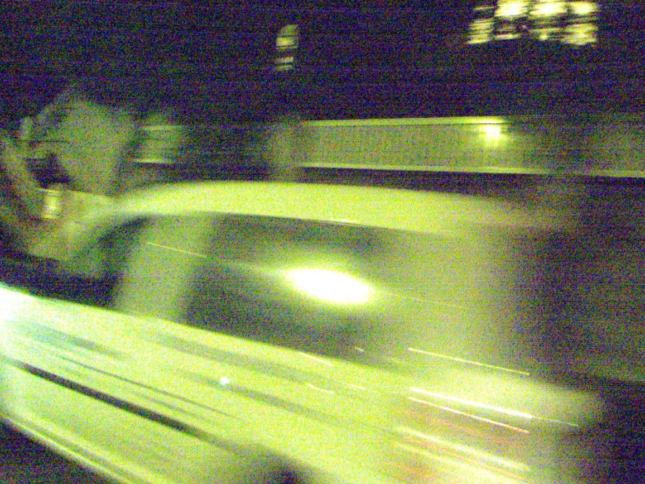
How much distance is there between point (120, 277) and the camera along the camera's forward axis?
3520mm

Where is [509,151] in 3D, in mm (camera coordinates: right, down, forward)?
(2114, -993, 6031)

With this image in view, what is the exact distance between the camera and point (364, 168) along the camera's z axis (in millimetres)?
7298

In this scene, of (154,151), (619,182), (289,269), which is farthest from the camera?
(154,151)

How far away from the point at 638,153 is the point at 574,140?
2.06ft

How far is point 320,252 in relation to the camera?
2300mm

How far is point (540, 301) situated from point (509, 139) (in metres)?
3.31

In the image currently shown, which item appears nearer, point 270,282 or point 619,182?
point 270,282

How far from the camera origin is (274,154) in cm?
821

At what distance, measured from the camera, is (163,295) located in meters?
2.73

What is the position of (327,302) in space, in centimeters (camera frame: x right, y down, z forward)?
(2, 23, 217)

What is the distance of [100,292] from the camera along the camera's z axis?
3504 millimetres

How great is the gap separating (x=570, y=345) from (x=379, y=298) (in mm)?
948

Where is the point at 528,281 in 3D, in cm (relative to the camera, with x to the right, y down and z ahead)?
(83, 15, 212)

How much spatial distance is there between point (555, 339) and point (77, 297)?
272 centimetres

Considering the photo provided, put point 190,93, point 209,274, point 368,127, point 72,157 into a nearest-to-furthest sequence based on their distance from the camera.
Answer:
point 209,274 < point 368,127 < point 190,93 < point 72,157

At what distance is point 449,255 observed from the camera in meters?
2.02

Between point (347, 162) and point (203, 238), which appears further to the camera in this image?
point (347, 162)

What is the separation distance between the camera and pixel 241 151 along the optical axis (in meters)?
8.66

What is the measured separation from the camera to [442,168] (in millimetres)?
6548

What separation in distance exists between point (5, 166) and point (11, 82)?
5.17 m

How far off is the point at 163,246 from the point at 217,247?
0.34m

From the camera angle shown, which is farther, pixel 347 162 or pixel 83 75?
pixel 83 75
